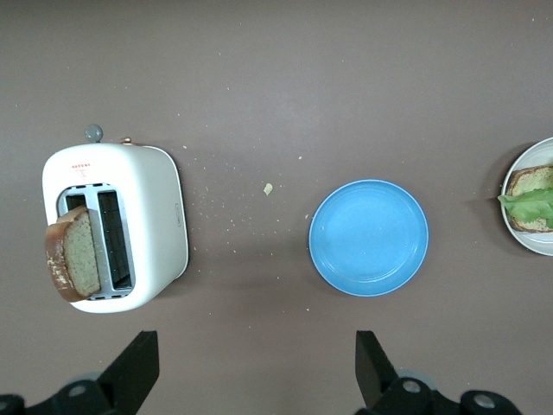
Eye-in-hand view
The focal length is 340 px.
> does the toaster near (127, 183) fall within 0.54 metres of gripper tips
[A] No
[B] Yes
B
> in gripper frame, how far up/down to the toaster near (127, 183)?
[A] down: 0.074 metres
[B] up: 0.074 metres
B
